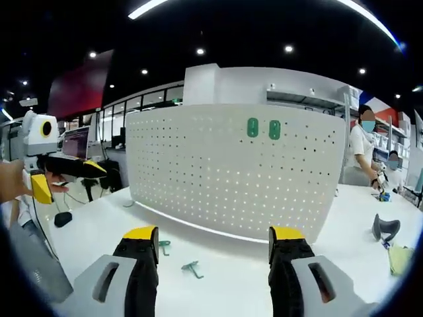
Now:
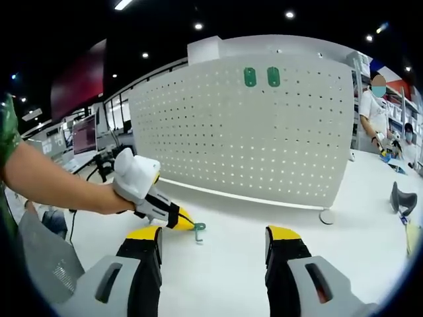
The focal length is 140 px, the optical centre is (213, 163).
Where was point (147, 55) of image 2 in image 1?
[146, 72]
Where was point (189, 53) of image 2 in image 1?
[186, 77]
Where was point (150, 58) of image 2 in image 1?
[148, 75]
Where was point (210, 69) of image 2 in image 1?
[214, 113]
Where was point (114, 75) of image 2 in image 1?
[111, 85]
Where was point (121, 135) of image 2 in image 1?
[108, 148]
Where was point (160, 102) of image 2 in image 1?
[158, 135]
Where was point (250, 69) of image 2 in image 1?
[254, 119]
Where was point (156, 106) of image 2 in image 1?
[153, 138]
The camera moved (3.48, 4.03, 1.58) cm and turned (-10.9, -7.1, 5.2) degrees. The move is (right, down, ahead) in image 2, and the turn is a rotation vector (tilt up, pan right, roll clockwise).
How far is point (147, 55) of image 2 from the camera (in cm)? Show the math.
Match in image 1: (146, 72)
Lens distortion: too large to triangulate
Depth ~ 236.5 cm
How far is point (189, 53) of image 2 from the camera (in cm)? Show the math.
Match in image 1: (186, 77)
Lens distortion: too large to triangulate
Depth ~ 222.4 cm
